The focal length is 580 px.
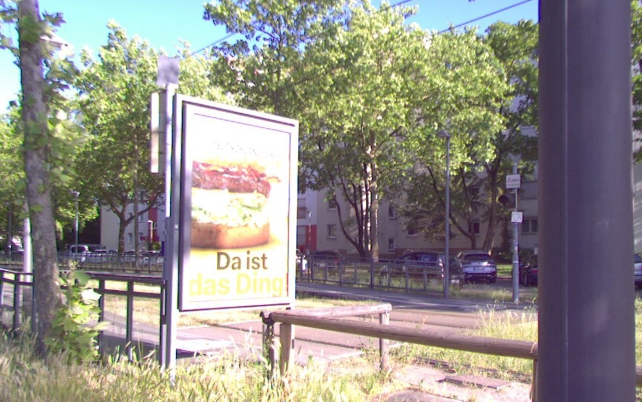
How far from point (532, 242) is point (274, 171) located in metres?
42.1

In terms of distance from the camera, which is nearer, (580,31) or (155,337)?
(580,31)

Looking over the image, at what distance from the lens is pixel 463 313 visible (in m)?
12.7

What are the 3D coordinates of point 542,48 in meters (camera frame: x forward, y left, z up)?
(2.08, -0.80, 0.53)

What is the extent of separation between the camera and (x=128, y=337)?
30.3 feet

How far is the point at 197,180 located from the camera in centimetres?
557

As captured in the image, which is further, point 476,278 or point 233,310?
point 476,278

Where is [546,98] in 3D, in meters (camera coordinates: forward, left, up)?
(2.02, -0.80, 0.35)

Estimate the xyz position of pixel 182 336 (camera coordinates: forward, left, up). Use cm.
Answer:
(946, 219, -211)

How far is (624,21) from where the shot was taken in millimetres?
1882

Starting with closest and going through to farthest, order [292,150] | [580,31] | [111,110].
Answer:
[580,31], [292,150], [111,110]

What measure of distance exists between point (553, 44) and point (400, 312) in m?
11.7

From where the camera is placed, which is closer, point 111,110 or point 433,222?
point 111,110

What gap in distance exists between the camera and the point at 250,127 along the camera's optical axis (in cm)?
603

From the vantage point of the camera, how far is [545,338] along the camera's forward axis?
830 centimetres

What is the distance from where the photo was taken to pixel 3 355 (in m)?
7.25

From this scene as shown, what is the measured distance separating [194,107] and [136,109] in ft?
86.3

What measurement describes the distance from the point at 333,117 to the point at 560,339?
21.2 m

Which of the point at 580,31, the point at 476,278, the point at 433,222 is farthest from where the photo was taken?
the point at 433,222

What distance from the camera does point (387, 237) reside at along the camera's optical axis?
5238cm

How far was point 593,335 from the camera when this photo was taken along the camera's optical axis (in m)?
8.10

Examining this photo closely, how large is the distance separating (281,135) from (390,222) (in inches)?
1860

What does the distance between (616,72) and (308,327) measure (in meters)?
8.90
